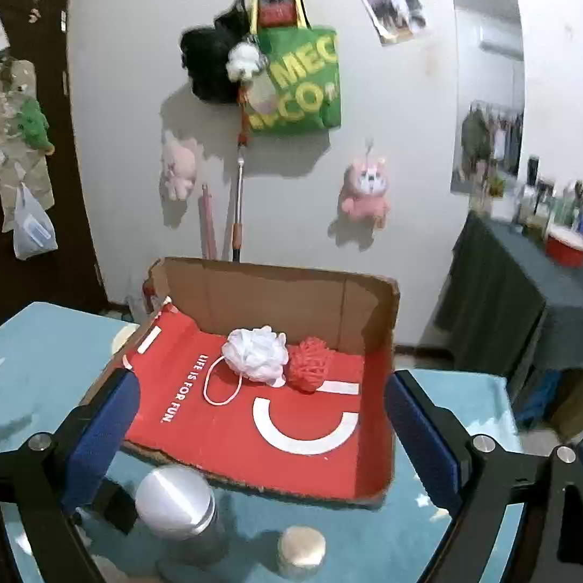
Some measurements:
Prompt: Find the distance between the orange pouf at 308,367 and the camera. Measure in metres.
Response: The camera is 0.412 meters from the orange pouf at 308,367.

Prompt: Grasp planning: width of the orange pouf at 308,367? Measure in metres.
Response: Looks like 0.055 meters.

